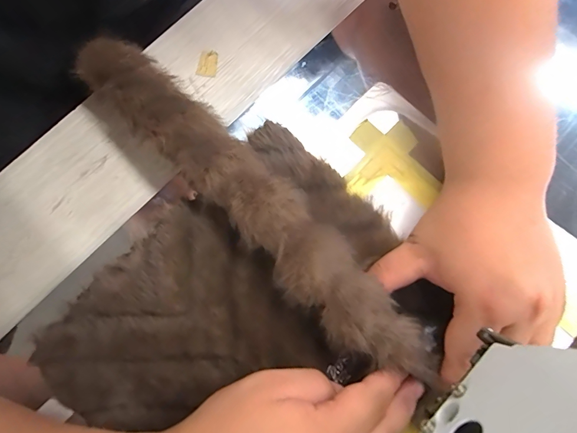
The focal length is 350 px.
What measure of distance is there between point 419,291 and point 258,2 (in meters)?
0.300

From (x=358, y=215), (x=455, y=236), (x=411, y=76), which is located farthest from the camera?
(x=411, y=76)

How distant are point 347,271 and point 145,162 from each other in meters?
0.195

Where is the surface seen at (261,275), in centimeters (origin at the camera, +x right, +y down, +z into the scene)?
(-2.0, 4.3, 25.9)

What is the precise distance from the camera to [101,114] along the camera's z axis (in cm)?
30.3

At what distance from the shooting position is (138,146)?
30.3 cm

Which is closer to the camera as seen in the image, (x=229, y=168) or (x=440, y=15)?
(x=229, y=168)

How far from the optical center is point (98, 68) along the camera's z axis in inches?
10.44

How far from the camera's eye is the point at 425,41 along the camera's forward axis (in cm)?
27.9

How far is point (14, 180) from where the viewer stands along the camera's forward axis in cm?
28.6

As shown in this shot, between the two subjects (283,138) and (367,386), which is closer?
(367,386)

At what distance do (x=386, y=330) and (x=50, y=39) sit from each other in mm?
306

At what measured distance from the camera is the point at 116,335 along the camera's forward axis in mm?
243

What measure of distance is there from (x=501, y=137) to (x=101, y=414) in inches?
12.49

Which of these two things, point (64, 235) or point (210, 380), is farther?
point (64, 235)

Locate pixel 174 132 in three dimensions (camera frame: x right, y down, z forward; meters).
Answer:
(-0.080, -0.059, 0.244)

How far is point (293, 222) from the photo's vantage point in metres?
0.231

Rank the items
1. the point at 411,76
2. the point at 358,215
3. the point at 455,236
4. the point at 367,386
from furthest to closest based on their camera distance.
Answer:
the point at 411,76 > the point at 358,215 > the point at 455,236 > the point at 367,386

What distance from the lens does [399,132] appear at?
11.90 inches

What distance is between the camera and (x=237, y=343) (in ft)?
0.823

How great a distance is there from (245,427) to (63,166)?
10.02 inches

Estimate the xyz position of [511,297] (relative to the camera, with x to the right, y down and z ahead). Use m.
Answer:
(0.132, 0.048, 0.221)

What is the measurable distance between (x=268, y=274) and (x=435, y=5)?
0.228 metres
